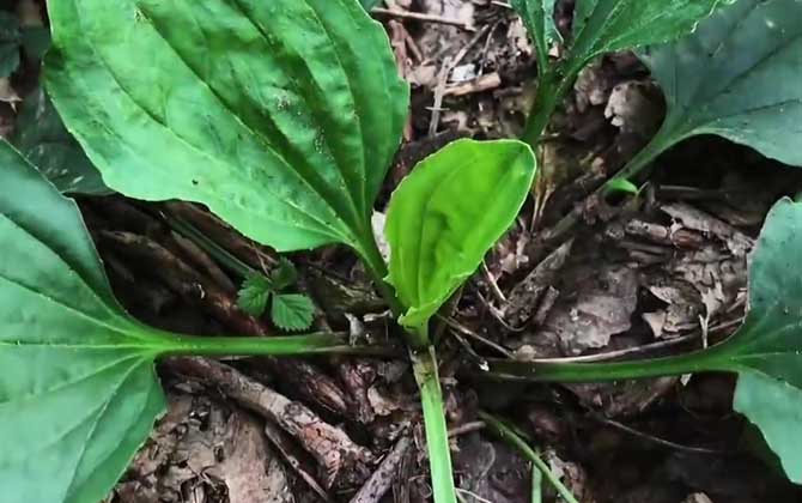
[request] The length of the young light green leaf at <453, 219> is what, in cm?
[reply] 5.0 centimetres
[request] What's the real length of the wood bark fragment at <287, 417>, longest dimension, in cm?
[reply] 6.2 centimetres
[request] How wide is the young light green leaf at <453, 219> from the gripper's point of view, in cm?
[reply] 2.6 centimetres
[request] Measure the width of the tiny green sprout from the image. Measure in cm.
[reply] 2.2 centimetres
[request] Quick question, how long is the plant stem at <266, 346>, in cm?
[reply] 6.6 centimetres
